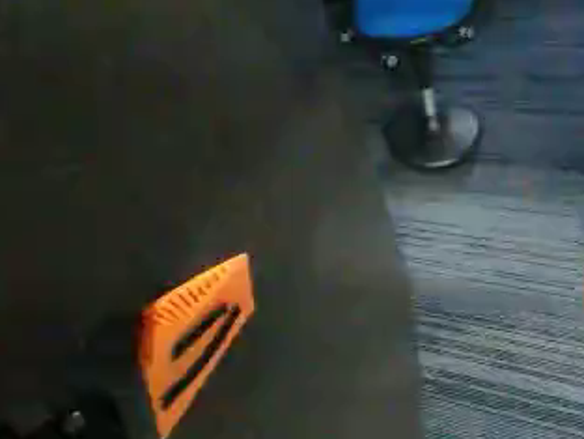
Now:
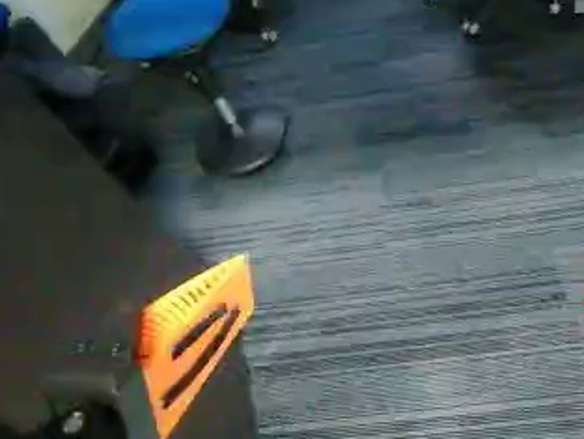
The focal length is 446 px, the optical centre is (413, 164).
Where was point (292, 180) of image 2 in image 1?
[479, 188]
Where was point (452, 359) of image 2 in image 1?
out of view
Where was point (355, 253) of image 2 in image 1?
[539, 286]
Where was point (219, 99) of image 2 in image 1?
[426, 90]
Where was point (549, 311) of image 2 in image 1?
out of view
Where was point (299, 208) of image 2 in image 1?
[481, 219]
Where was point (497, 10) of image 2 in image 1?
out of view
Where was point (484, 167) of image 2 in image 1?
out of view
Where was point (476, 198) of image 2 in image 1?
out of view
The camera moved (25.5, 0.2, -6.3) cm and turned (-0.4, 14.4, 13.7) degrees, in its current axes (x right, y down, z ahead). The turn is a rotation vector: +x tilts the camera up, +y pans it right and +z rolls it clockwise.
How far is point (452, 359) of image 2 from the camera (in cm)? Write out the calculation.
Match in image 1: out of view, so can't triangulate
Depth by eye: about 101.7 cm
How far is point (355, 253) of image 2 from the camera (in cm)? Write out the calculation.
Match in image 1: (539, 286)
Lens distortion: small
With the camera's turn undone = (539, 286) rotated by (0.4, -14.4, -13.7) degrees = (448, 259)
Parallax in x = 448 - 355 = 93 px
Pixels from centre = 448 - 413 = 35 px
Depth = (focal length * move right - pixels from centre * move ahead) / parallax = (446 * 25.5 - 35 * (-6.3)) / 93 = (11373 - (-220.5)) / 93 = 11593.5 / 93 = 124.7 cm
